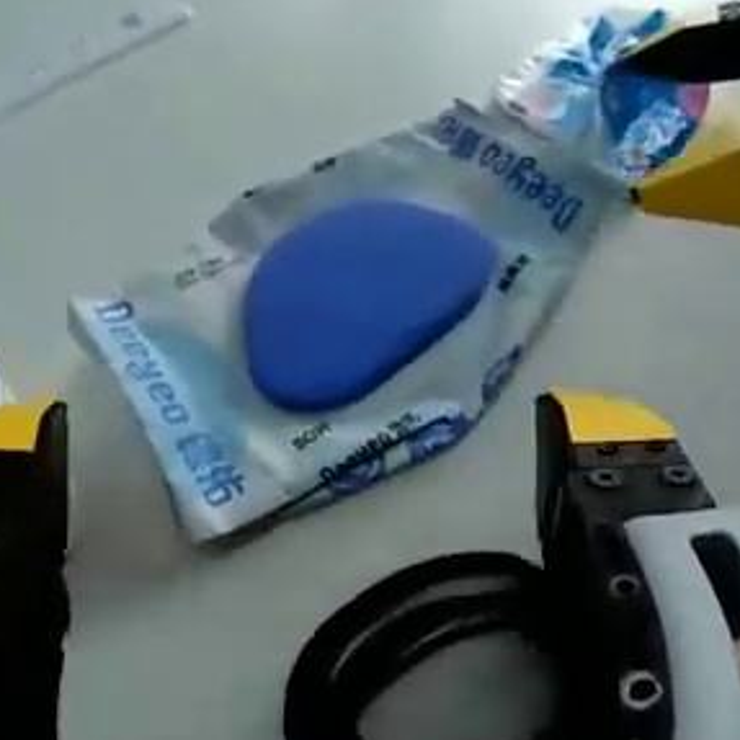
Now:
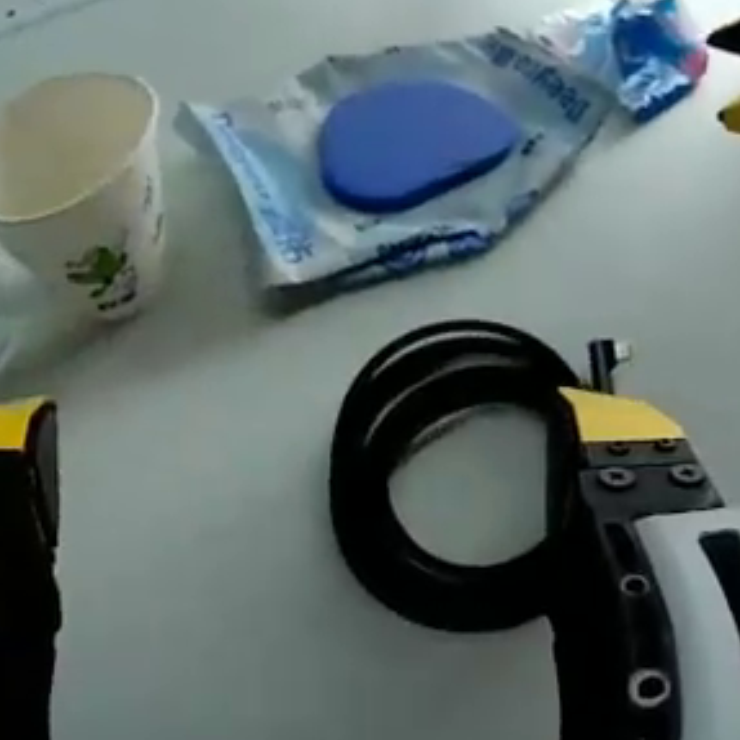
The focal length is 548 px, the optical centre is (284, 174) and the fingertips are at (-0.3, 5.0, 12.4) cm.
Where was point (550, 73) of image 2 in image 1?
[528, 167]
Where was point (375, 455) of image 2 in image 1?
[345, 690]
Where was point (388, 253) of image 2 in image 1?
[335, 475]
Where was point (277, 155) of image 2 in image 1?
[191, 351]
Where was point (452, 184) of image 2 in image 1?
[414, 354]
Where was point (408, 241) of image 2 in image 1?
[360, 452]
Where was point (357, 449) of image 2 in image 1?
[324, 687]
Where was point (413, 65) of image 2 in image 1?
[356, 179]
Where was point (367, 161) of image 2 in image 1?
[304, 341]
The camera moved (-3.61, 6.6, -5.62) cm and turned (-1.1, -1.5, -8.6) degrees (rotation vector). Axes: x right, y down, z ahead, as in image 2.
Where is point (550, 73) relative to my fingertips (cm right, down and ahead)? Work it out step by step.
Same point in image 1: (528, 167)
Lens distortion: too large to triangulate
Depth by eye ~ 28.4 cm
Right of the camera ~ 15.2 cm
Down from the camera ~ -5.8 cm
Offset = (right, down, depth) - fingertips = (15.2, -5.8, 28.4) - (-0.3, 5.0, 12.4) = (15.5, -10.8, 16.0) cm
Between the fingers? no
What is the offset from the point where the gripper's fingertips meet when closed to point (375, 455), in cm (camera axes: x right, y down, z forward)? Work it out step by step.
Same point in image 1: (345, 690)
Lens distortion: too large to triangulate
Depth by eye ~ 16.4 cm
Right of the camera ~ 3.0 cm
Down from the camera ~ 9.4 cm
Offset = (right, down, depth) - fingertips = (3.0, 9.4, 16.4) - (-0.3, 5.0, 12.4) = (3.3, 4.4, 4.0) cm
Between the fingers? no
